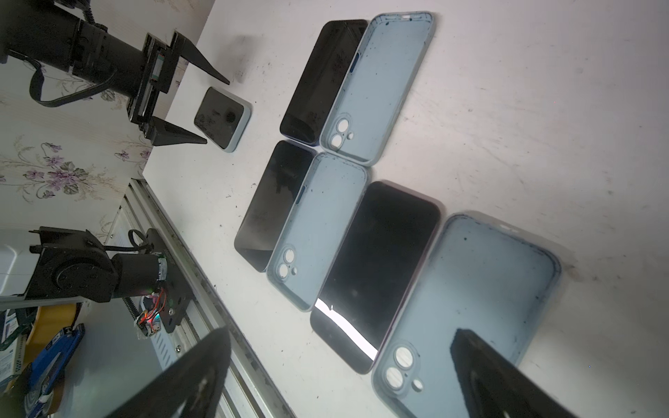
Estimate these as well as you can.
1. Find the gripper displacement, left-right and up-down in the camera view, that aligns it with the phone case at (398, 33). Give it in centimetres.
Adjust 6.5 centimetres right and 12.8 centimetres up.
2. Please estimate how far the phone case at (398, 33) lies ahead of the gripper tips along its pointing axis. Give it in centimetres.
Roughly 23.2 centimetres ahead of the tips.
